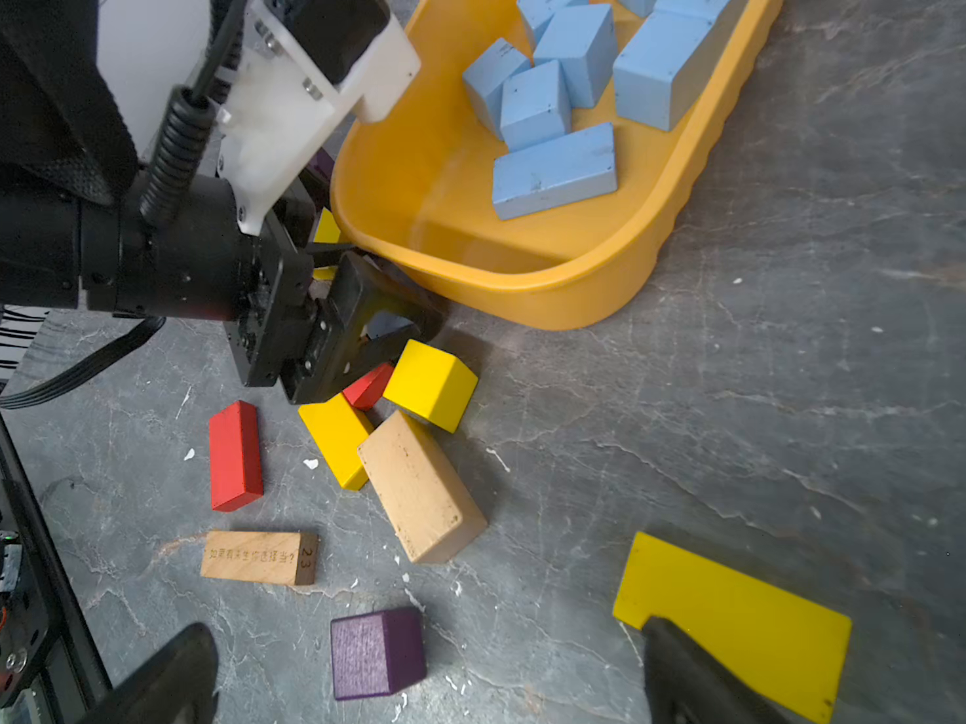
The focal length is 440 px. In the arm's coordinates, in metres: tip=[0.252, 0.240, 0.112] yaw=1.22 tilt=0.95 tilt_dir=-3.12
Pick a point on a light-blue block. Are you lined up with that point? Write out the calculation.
Light-blue block: at (556, 173)
Going straight down, the gripper lands at: (543, 616)
Error right in the picture ≈ 0.030 m
Error up in the picture ≈ 0.190 m
Picture right, in the arm's axes = (cos(yaw), sin(yaw)) = (cos(1.22), sin(1.22)) = (0.344, 0.939)
Picture up, in the arm's axes = (-sin(yaw), cos(yaw)) = (-0.939, 0.344)
Move = error right × picture right + error up × picture up = 0.030 × (0.344, 0.939) + 0.190 × (-0.939, 0.344) = (-0.168, 0.094) m
Target = tip + move = (0.252, 0.240) + (-0.168, 0.094) = (0.084, 0.334) m
Length of the move = √((-0.168)² + 0.094²) = 0.193 m
Lined up (within 0.02 m)? 0.193 ≥ 0.02, so no
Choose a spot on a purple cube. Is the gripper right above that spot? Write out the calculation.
Purple cube: at (377, 643)
Going straight down, the gripper lands at: (543, 616)
Error right in the picture ≈ -0.061 m
Error up in the picture ≈ -0.010 m
Picture right, in the arm's axes = (cos(yaw), sin(yaw)) = (cos(1.22), sin(1.22)) = (0.344, 0.939)
Picture up, in the arm's axes = (-sin(yaw), cos(yaw)) = (-0.939, 0.344)
Move = error right × picture right + error up × picture up = -0.061 × (0.344, 0.939) + (-0.010) × (-0.939, 0.344) = (-0.012, -0.061) m
Target = tip + move = (0.252, 0.240) + (-0.012, -0.061) = (0.240, 0.179) m
Length of the move = √((-0.012)² + (-0.061)²) = 0.062 m
Lined up (within 0.02 m)? 0.062 ≥ 0.02, so no
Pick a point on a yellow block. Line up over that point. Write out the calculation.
Yellow block: at (775, 637)
Going straight down, the gripper lands at: (543, 616)
Error right in the picture ≈ 0.075 m
Error up in the picture ≈ -0.001 m
Picture right, in the arm's axes = (cos(yaw), sin(yaw)) = (cos(1.22), sin(1.22)) = (0.344, 0.939)
Picture up, in the arm's axes = (-sin(yaw), cos(yaw)) = (-0.939, 0.344)
Move = error right × picture right + error up × picture up = 0.075 × (0.344, 0.939) + (-0.001) × (-0.939, 0.344) = (0.027, 0.070) m
Target = tip + move = (0.252, 0.240) + (0.027, 0.070) = (0.279, 0.310) m
Length of the move = √(0.027² + 0.070²) = 0.075 m
Lined up to begin with (within 0.02 m)? 0.075 ≥ 0.02, so no
